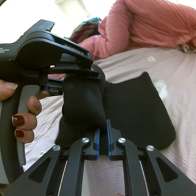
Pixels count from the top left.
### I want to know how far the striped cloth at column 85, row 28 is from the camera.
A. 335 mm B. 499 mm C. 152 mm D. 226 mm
B

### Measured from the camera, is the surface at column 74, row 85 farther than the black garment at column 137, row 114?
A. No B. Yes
A

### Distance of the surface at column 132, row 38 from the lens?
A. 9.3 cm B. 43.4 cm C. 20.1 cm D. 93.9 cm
B

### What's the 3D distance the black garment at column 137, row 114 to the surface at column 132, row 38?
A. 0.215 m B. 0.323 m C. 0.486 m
C

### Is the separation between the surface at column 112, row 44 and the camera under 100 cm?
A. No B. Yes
B

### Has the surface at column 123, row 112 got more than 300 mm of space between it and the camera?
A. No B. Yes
A

